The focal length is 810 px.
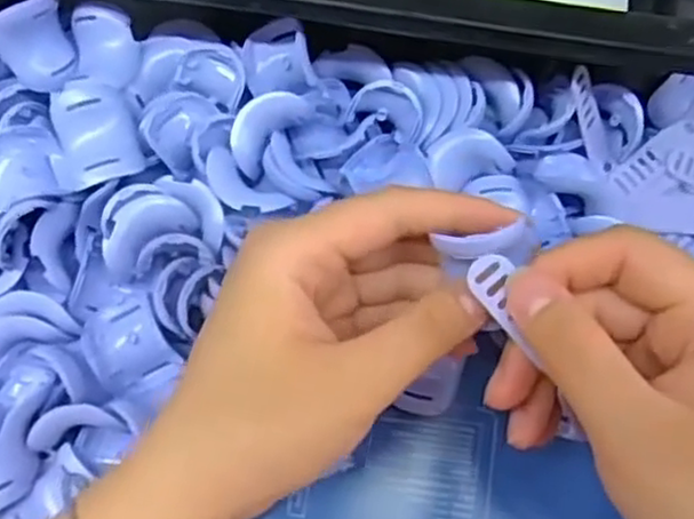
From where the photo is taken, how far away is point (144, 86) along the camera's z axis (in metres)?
0.332

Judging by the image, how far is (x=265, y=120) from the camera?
0.325 meters

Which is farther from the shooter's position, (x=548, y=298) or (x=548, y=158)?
(x=548, y=158)

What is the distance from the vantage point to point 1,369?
0.322 metres

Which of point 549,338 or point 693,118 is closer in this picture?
point 549,338

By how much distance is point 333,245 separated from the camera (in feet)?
0.793

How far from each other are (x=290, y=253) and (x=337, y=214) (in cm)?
1.8

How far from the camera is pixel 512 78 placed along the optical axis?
1.074ft

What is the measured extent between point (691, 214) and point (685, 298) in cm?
11.8

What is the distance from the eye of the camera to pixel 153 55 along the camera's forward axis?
33.2cm

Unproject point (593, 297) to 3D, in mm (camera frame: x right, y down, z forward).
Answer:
(76, 12, 249)

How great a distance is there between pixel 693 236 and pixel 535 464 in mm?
113

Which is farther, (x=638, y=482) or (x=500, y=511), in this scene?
(x=500, y=511)

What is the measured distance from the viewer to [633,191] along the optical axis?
332 mm

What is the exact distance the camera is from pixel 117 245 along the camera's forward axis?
0.310 metres

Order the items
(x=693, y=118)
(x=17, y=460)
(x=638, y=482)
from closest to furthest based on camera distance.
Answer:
(x=638, y=482), (x=17, y=460), (x=693, y=118)

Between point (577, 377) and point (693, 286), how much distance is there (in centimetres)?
4.3

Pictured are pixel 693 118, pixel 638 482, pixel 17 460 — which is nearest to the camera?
pixel 638 482

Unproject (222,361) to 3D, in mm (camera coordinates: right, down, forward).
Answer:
(-36, 30, 237)

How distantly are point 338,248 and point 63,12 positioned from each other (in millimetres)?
172

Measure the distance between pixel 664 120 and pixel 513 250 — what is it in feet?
0.455

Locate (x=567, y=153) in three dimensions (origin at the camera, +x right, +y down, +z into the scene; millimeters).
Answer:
(90, -43, 329)

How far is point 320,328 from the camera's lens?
0.246 m
